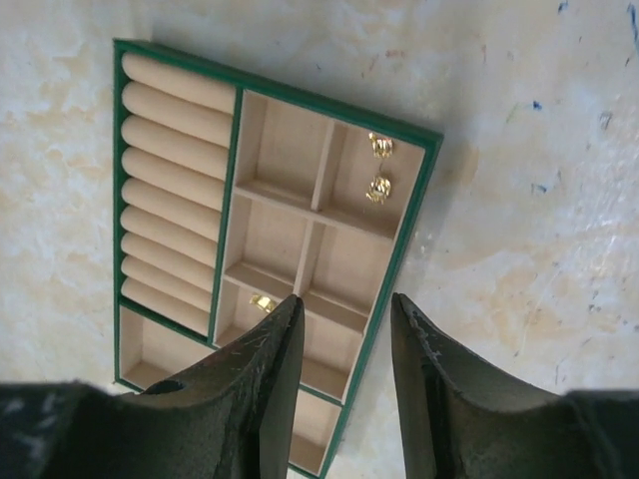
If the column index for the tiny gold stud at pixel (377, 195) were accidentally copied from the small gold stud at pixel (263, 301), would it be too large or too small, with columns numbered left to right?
too small
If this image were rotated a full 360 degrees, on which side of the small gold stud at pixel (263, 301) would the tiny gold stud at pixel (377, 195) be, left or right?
right
